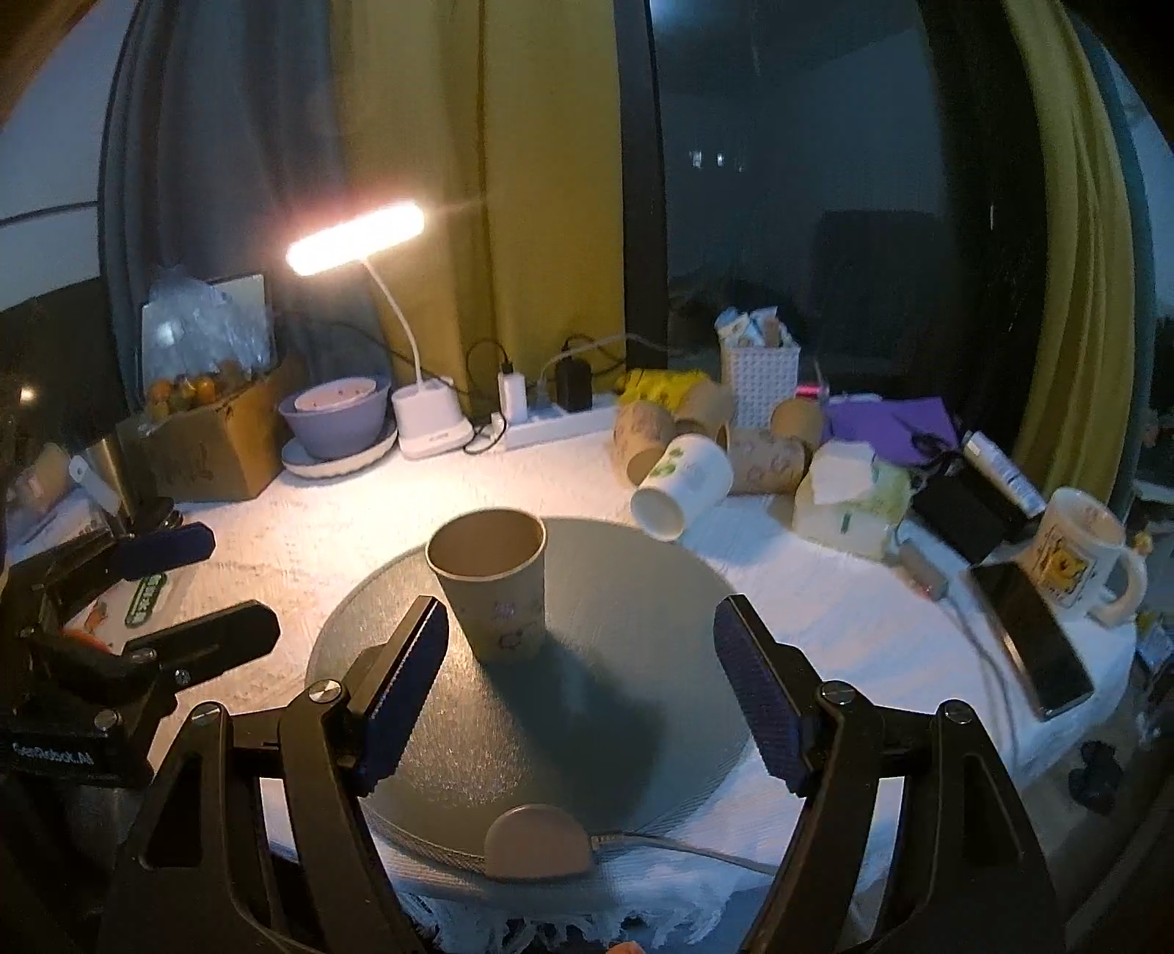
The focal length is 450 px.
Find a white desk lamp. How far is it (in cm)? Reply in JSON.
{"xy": [430, 419], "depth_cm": 59.3}
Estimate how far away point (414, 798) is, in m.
0.18
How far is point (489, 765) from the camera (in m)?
0.21
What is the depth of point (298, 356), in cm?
59.6
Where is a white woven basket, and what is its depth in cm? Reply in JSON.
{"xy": [764, 376], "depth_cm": 53.7}
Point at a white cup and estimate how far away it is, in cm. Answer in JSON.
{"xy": [690, 478], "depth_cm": 36.8}
